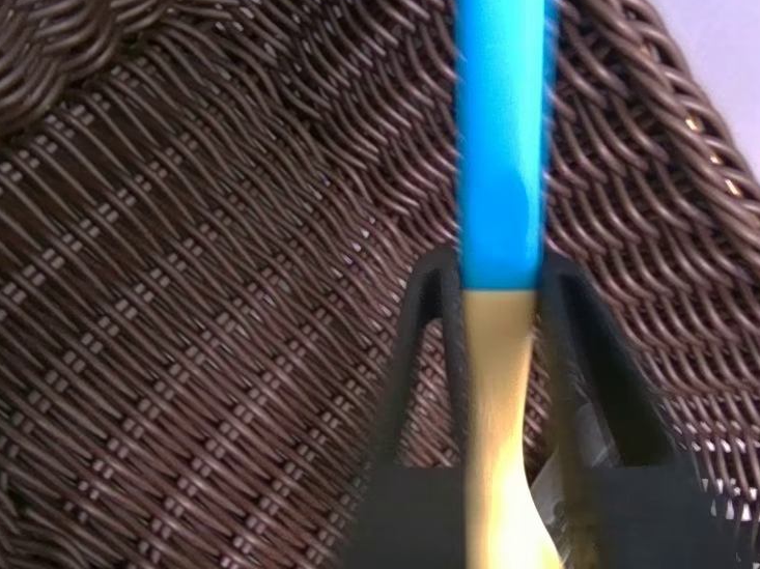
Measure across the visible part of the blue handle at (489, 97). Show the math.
True span: about 1.6 cm
Opposite edges: (456, 97), (548, 98)
Span in the image = sqrt((548 - 456)^2 + (98 - 97)^2) = 92 px
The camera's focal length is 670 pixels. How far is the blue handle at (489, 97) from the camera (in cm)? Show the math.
Distance = focal length * true span / span in the image = 670 * 1.6 / 92 = 11.7 cm
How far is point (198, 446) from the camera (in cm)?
18.4
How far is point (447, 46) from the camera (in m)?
0.170
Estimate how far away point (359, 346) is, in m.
0.213
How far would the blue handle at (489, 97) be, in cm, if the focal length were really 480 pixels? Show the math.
Distance = focal length * true span / span in the image = 480 * 1.6 / 92 = 8.3 cm
